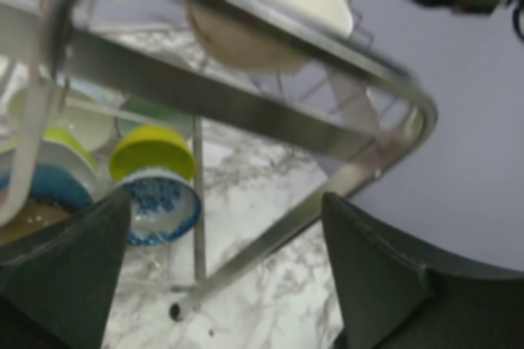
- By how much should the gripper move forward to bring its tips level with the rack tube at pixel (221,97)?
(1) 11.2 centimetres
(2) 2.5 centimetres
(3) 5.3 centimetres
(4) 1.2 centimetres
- (3) 5.3 centimetres
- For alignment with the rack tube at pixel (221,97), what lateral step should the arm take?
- Left: 0.3 centimetres.
